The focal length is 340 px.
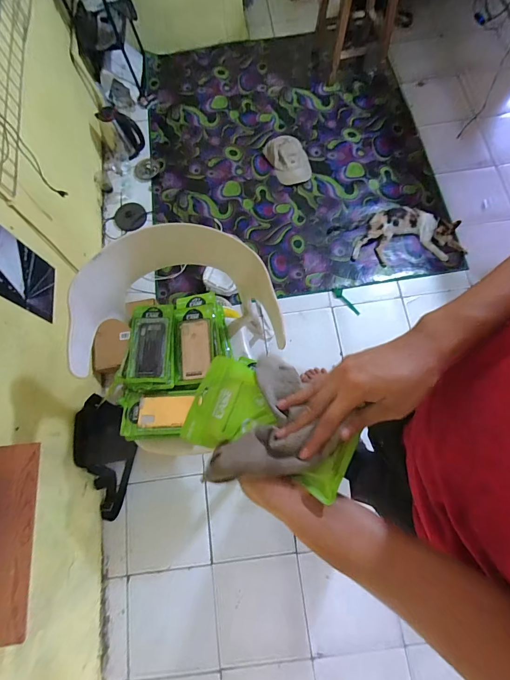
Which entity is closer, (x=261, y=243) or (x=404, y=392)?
(x=404, y=392)

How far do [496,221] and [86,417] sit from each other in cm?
189.1

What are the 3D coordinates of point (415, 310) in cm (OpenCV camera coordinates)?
(67.1, -12.6, 144.3)

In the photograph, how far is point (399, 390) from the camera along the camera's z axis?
31.6cm

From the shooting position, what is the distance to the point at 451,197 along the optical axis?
5.309 feet

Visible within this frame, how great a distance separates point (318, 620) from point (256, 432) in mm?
1155

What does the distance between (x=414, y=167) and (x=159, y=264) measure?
56.84 inches

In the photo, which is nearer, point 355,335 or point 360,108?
point 355,335

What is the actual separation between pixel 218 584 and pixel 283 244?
4.408ft

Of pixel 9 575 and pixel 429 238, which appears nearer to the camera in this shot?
pixel 9 575

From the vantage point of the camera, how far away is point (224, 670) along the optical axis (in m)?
1.101

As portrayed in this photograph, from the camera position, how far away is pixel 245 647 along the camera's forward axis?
3.683 feet

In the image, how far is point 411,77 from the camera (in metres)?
1.816

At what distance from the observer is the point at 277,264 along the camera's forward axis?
152.9 cm

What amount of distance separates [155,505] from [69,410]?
0.466m

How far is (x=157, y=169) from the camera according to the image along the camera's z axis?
165.9 cm

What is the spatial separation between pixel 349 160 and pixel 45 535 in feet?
6.279

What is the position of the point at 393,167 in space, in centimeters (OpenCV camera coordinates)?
(66.5, -83.1, 165.6)

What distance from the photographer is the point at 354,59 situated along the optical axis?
5.894ft

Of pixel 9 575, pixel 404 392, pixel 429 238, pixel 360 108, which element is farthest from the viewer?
pixel 360 108

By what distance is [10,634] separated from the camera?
0.688m

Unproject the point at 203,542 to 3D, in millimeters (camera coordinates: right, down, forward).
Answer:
(-183, 714, 1218)

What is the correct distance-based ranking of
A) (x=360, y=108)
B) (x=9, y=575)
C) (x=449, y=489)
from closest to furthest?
1. (x=449, y=489)
2. (x=9, y=575)
3. (x=360, y=108)
